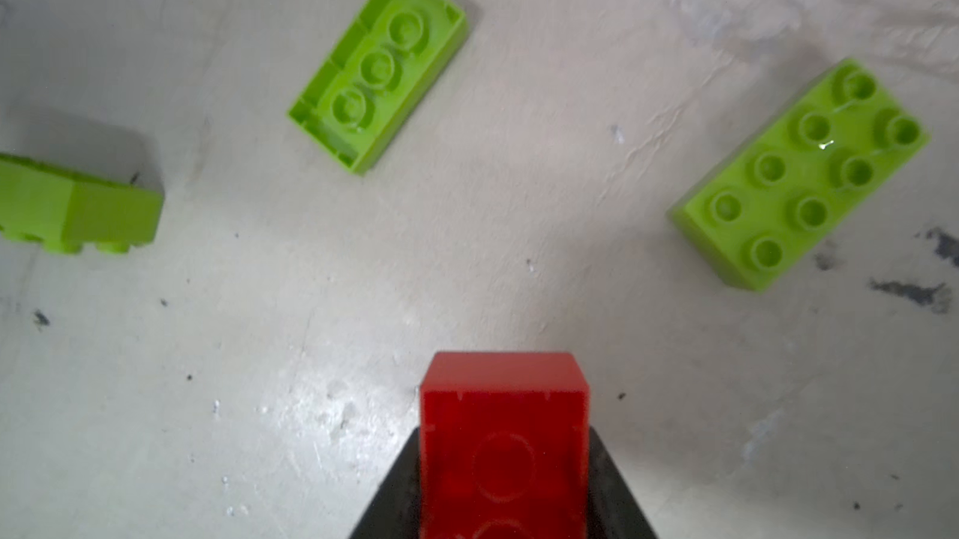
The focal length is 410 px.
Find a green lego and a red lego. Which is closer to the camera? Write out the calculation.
Green lego: pixel (51, 206), depth ≈ 12.8 cm
Red lego: pixel (504, 443), depth ≈ 7.3 cm
Depths: 7.3 < 12.8
Answer: red lego
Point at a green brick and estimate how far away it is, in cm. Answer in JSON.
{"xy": [783, 191], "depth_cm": 11.7}
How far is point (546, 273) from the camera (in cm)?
14.2
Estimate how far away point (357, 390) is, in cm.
14.7
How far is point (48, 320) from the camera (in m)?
0.162
